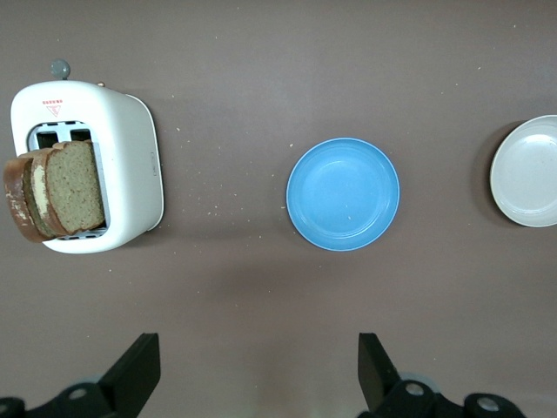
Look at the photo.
From the wrist camera's view, if the gripper slides left, is it moving toward or away from the toaster at [58, 111]? -> Toward
With pixel columns counted from the left edge, is the centre column minus the bread slice at [64, 176]'s column positive or negative? -> Positive
If the hand sits mid-frame, which side of it, left or right, has more room to spare because of the bread slice at [64, 176]? -> Right
Starting a slow downward pan at the top of the picture, which would a viewer see before the other: the bread slice at [64, 176] or the toaster at [58, 111]? -> The toaster
